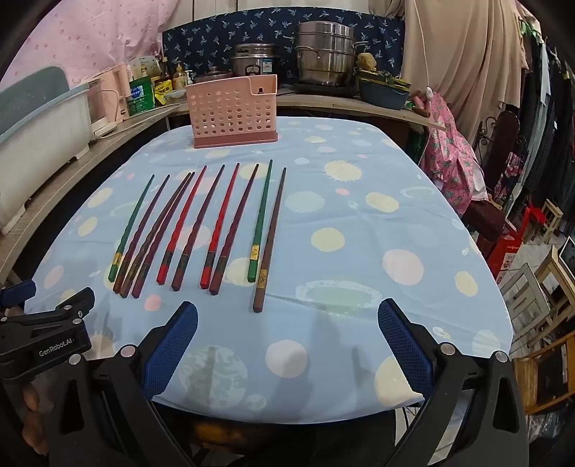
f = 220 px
which is nearer, the desk located at [413, 223] or the spot at [383, 75]
The desk located at [413, 223].
How much farther from the camera is the spot at [411, 88] than the spot at [439, 144] (centimetres)?
12.3 cm.
Distance, the pink perforated plastic utensil holder located at [234, 111] to the desk located at [413, 223] (centimetres)?
37.8 cm.
If I drew a straight line from the spot at [199, 268] to the spot at [375, 289], how long would it be (centimetres)?
16.7 cm.
How far off is the pink perforated plastic utensil holder located at [234, 111] from whoever took this picture (centimetres)?
38.0 cm.
In the actual world, the spot at [439, 144] is how far from the spot at [383, 75] (centimetres)?
40.0 cm.
